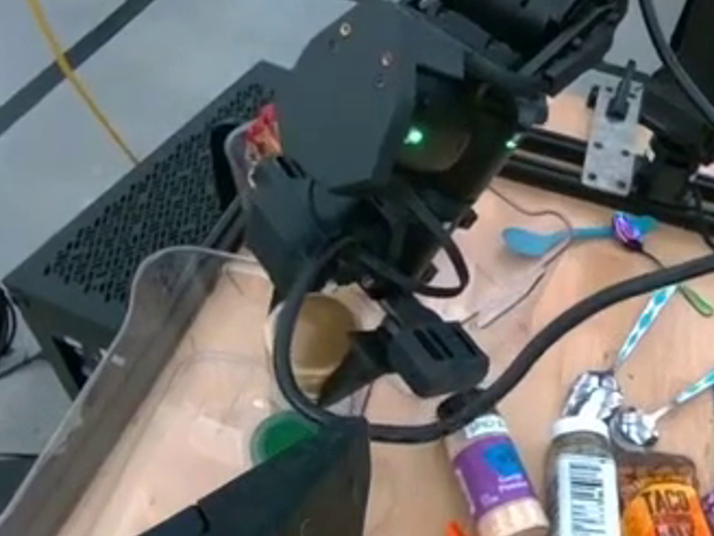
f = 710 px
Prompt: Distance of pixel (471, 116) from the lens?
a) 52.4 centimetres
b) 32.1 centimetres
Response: b

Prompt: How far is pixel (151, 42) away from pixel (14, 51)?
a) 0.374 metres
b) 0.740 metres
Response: a

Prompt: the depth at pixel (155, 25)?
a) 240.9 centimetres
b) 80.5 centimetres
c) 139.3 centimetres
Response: a

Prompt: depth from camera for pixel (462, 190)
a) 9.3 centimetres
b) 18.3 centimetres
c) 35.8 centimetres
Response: c

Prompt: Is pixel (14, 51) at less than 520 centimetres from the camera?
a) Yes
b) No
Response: a

